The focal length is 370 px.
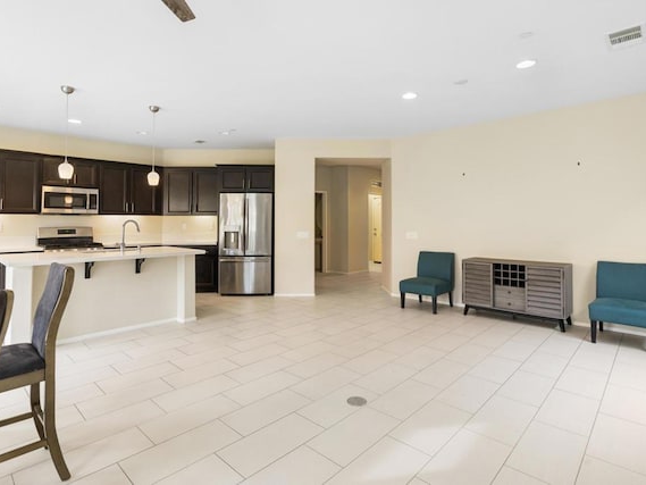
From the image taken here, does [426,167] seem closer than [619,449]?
No

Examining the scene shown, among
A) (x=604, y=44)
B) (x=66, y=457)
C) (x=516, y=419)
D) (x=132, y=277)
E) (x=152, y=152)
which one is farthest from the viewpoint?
(x=152, y=152)

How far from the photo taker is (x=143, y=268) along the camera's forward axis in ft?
14.4

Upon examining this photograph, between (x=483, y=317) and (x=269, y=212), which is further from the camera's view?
(x=269, y=212)

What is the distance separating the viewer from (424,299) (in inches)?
232

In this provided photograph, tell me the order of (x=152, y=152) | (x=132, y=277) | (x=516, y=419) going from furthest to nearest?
1. (x=152, y=152)
2. (x=132, y=277)
3. (x=516, y=419)

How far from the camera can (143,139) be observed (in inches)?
248

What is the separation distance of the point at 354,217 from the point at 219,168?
382cm

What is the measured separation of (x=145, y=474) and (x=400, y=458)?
4.29 feet

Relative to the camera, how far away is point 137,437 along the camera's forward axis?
2.14m

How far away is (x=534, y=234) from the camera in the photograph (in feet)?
15.9

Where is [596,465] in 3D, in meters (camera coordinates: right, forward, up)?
(1.43, 1.92, -1.17)

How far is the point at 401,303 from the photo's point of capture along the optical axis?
5.51 meters

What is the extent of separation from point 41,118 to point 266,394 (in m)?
5.11

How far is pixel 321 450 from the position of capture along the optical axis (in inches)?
80.0

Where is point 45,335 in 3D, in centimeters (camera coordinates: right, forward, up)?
(-141, 185, -47)

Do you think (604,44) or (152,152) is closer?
(604,44)

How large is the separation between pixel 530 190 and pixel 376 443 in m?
4.12

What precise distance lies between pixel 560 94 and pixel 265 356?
168 inches

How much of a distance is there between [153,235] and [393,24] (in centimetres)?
593

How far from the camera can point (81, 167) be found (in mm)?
5946

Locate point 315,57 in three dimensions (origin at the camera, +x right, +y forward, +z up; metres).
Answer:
(-0.07, 3.24, 1.64)

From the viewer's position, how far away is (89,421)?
7.57 ft
